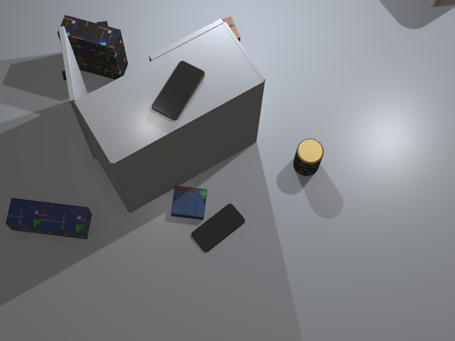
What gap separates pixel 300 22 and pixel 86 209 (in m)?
0.87

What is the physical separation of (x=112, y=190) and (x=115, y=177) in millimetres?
301

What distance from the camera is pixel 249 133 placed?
6.944 feet

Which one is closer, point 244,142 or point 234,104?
point 234,104

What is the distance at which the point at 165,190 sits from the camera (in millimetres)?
2138

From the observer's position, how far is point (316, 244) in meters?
2.12

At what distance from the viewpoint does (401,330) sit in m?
2.05

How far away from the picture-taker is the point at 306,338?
2.04m

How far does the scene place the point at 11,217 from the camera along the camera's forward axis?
6.766 ft

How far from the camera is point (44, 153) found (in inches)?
86.54

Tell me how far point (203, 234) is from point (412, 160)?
63.8 cm

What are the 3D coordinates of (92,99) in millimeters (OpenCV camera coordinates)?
(-321, -169, 1824)

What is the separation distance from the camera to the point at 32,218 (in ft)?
6.76

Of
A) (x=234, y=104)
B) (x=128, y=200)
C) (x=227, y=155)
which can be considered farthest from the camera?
(x=227, y=155)

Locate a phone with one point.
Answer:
(178, 90)

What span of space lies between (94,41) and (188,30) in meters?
0.35

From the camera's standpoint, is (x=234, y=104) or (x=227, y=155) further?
(x=227, y=155)

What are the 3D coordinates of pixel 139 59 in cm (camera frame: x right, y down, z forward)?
(-26.3, -33.3, 230.4)
